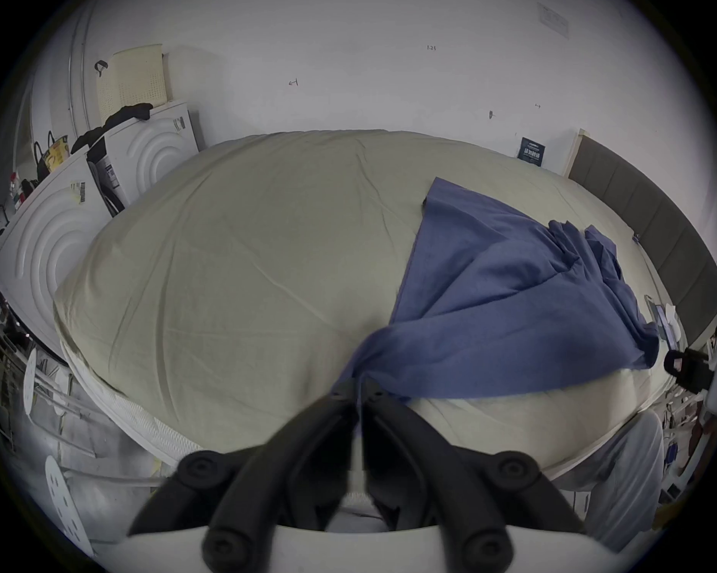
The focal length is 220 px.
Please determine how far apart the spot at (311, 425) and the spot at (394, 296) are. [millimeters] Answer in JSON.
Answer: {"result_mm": 173}
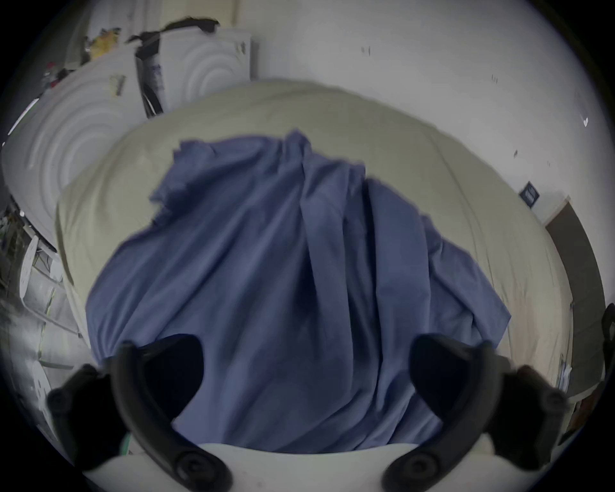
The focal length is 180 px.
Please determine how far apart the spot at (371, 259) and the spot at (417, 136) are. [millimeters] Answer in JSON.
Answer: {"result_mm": 471}
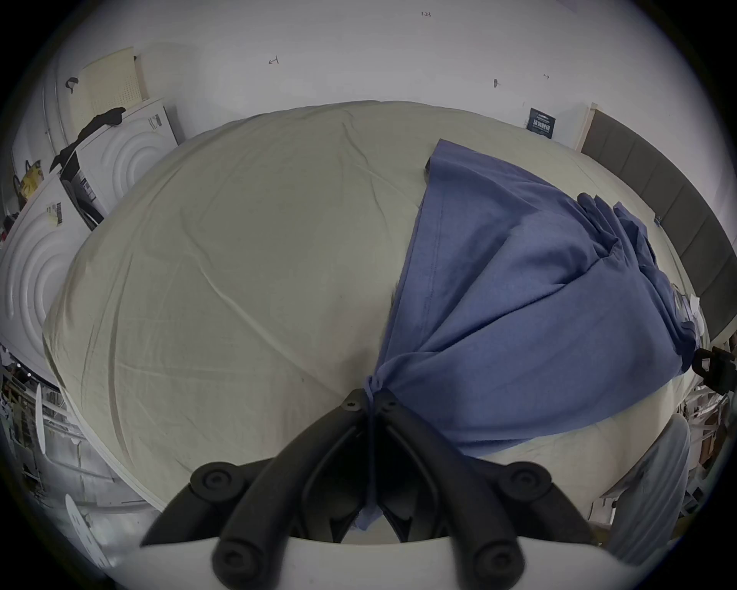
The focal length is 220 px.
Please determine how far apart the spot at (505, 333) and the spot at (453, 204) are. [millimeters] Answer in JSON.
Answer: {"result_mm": 156}
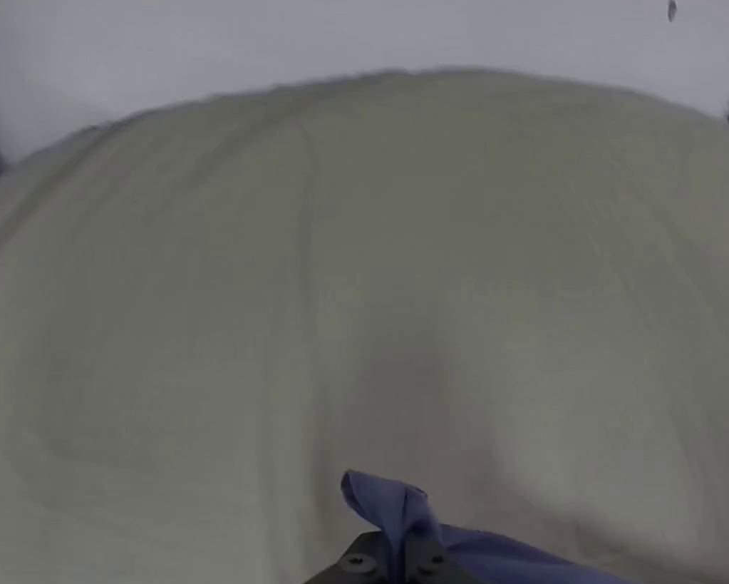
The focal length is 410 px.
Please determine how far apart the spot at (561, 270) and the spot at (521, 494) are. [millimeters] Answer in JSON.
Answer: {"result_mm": 188}
